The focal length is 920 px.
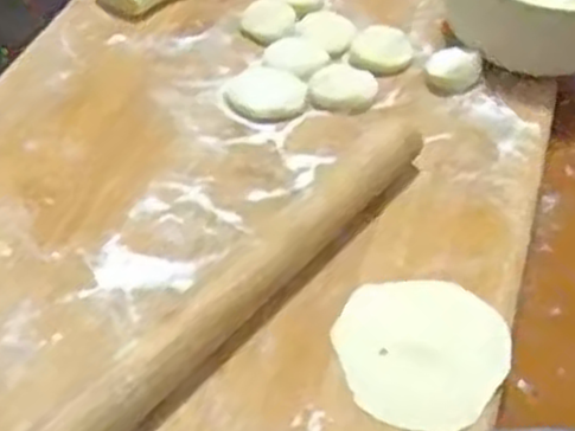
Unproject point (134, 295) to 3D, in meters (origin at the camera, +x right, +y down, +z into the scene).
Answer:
(-0.066, 0.035, 0.403)

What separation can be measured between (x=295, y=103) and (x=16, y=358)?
201 mm

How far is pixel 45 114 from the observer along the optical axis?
0.482m

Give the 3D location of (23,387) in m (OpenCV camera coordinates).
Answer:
(-0.105, 0.068, 0.370)

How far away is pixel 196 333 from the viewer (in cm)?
36.9

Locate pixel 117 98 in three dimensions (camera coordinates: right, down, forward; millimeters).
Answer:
(-91, -63, 493)

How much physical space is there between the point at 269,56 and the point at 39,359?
0.217m

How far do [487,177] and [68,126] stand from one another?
0.711ft

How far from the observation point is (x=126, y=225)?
1.418ft

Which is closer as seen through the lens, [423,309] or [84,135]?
[423,309]

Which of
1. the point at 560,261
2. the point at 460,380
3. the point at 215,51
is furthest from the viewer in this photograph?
the point at 215,51

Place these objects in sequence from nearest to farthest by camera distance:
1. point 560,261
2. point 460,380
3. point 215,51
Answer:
point 460,380
point 560,261
point 215,51

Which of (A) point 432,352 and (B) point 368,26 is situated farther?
(B) point 368,26

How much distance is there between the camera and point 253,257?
39.1 centimetres

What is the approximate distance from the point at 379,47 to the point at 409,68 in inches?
0.85

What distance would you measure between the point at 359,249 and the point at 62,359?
0.141 m

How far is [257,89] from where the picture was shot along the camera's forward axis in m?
0.498

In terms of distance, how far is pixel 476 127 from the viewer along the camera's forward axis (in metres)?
0.485

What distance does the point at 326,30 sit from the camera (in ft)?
1.748

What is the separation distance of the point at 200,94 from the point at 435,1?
0.164 meters

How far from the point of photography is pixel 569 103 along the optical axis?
51.5 centimetres

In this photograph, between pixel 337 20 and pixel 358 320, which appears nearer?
pixel 358 320

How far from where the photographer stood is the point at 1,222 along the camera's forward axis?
433 millimetres
